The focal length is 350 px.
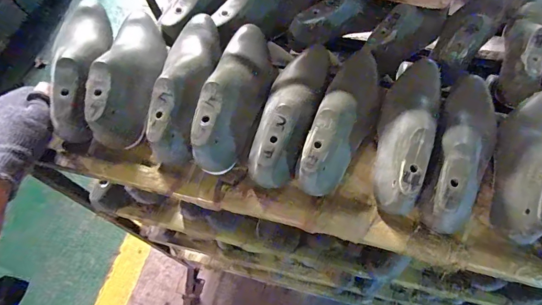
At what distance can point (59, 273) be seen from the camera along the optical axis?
147.1 cm

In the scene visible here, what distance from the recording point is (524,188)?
37.8cm

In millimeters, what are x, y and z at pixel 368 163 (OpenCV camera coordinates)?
(133, 15, 461)

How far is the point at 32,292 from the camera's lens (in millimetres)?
1422

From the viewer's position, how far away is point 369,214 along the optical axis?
426 mm

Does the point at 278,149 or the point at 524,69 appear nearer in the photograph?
the point at 278,149

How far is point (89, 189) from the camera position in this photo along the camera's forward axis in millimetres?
627

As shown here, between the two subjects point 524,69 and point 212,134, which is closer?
point 212,134

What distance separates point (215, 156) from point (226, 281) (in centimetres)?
105.7

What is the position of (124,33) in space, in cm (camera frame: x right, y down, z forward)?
(-22.5, -18.8, 56.6)

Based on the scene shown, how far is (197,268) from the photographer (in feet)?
4.297

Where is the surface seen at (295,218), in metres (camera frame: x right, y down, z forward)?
(0.032, 0.079, 0.429)

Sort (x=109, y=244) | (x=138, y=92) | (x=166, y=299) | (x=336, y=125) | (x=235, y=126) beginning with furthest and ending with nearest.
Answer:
(x=109, y=244), (x=166, y=299), (x=138, y=92), (x=235, y=126), (x=336, y=125)

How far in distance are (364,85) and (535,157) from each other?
9.20 inches

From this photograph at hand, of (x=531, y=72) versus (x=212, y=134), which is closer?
(x=212, y=134)

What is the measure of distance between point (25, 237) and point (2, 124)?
1230 mm

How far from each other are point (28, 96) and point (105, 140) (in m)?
0.139

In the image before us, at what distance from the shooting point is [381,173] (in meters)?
0.425

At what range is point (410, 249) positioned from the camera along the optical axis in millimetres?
407

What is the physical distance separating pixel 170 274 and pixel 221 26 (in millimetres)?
1121

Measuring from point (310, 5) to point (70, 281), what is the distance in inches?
55.35

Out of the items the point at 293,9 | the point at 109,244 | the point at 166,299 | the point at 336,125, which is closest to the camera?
the point at 336,125

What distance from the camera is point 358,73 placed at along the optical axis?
0.503 meters
